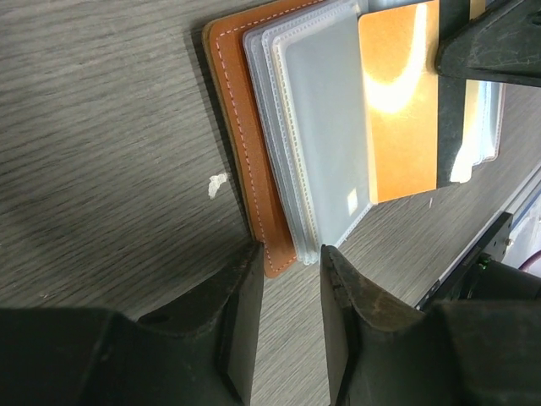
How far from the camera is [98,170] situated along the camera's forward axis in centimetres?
10.2

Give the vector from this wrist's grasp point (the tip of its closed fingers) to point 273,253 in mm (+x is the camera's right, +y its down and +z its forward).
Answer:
(-7, 2, 1)

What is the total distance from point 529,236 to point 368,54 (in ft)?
1.76

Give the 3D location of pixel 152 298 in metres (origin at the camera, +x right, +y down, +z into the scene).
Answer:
(-0.040, 0.032, 0.127)

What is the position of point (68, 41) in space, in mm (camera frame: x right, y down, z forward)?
(-47, -38, 89)

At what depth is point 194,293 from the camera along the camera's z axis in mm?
92

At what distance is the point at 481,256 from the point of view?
1.158 ft

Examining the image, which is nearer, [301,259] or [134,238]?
[134,238]

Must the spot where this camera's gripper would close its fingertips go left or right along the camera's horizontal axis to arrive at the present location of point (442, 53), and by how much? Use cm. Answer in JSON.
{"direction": "right", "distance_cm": 6.2}

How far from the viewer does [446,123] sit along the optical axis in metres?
0.16

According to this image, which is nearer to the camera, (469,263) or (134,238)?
(134,238)

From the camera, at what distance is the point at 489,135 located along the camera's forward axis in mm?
177

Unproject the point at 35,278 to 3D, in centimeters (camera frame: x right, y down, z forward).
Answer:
(-6.2, 2.0, 10.1)

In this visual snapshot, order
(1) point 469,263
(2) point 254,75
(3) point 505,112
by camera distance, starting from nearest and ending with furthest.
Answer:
(2) point 254,75
(3) point 505,112
(1) point 469,263

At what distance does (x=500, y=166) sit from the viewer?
34.4 centimetres

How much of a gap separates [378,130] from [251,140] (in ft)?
0.21

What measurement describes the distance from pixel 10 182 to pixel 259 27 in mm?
80

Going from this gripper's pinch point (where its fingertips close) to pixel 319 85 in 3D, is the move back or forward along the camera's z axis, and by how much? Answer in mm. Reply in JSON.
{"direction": "back", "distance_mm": 21}

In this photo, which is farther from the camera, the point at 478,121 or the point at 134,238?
the point at 478,121

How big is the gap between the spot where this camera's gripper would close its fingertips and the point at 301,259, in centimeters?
1.0

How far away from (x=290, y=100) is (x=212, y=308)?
71 mm

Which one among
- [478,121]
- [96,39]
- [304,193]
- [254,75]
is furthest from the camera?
[478,121]

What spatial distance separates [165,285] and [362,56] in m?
0.11

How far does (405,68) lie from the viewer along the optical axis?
148mm

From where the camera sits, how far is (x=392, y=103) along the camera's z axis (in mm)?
153

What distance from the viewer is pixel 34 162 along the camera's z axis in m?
0.09

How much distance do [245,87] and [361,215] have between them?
0.275ft
